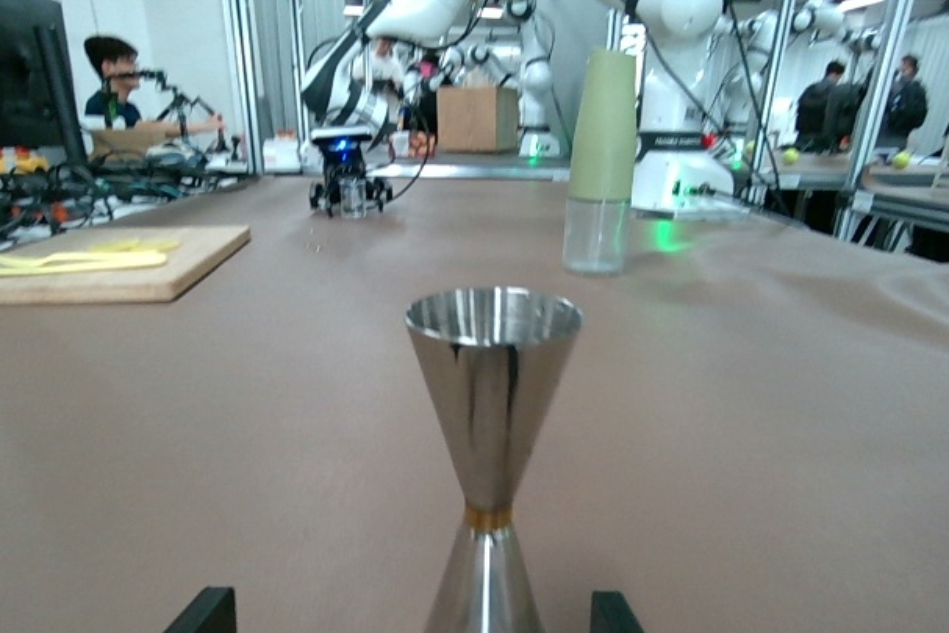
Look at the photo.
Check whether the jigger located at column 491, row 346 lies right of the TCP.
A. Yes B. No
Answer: A.
